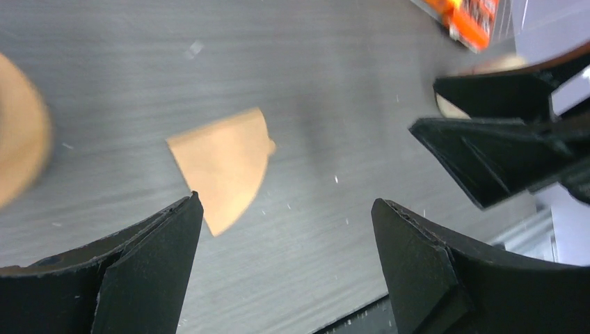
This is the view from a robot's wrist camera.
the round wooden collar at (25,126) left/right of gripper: left
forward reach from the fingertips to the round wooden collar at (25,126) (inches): 2.2
